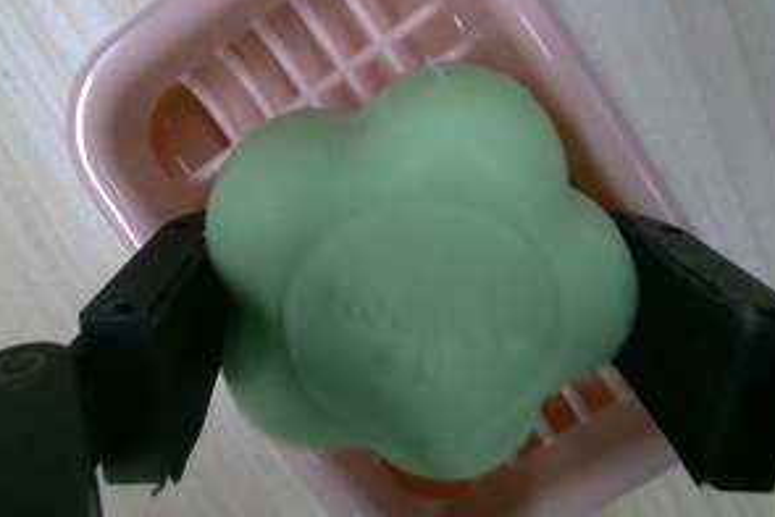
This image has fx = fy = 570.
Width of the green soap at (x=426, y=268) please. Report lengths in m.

Roughly 0.055 m.

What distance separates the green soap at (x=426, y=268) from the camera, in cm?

7.0 cm from the camera.

